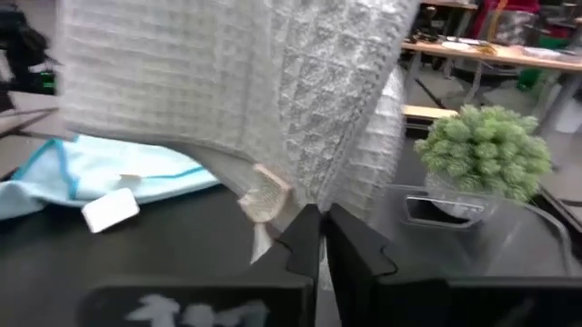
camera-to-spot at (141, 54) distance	12.1 centimeters.
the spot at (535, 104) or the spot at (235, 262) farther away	The spot at (535, 104).
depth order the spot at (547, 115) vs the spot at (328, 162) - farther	The spot at (547, 115).
